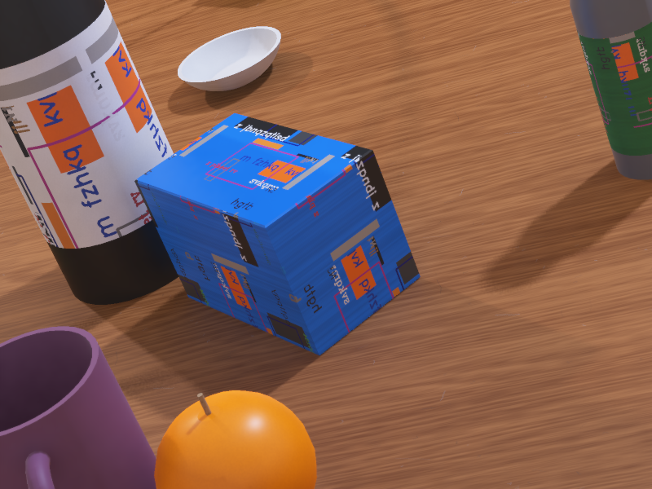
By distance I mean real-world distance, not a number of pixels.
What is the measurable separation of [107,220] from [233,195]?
11.6 cm

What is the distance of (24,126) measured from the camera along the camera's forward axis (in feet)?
2.83

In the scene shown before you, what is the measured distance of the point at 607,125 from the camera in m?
0.83

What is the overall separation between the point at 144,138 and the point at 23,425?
0.27 metres

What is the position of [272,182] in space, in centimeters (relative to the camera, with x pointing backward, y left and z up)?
(-79.9, 2.7, 3.1)

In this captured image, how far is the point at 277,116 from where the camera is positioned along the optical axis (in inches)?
41.71

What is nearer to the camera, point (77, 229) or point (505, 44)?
point (77, 229)

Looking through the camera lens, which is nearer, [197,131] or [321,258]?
[321,258]

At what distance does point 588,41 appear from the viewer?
31.69 inches

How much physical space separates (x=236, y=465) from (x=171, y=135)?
47.1cm

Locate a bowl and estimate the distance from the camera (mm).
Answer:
(231,59), 1155 mm

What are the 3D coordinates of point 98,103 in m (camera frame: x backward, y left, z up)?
(-0.864, 0.123, 0.076)

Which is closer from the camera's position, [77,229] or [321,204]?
[321,204]

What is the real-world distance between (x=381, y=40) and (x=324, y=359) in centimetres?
36.8

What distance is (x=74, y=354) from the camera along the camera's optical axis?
0.72 metres

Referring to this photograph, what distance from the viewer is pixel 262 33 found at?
1.15 m

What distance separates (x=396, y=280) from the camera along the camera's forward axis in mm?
821

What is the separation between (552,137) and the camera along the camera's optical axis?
908 millimetres
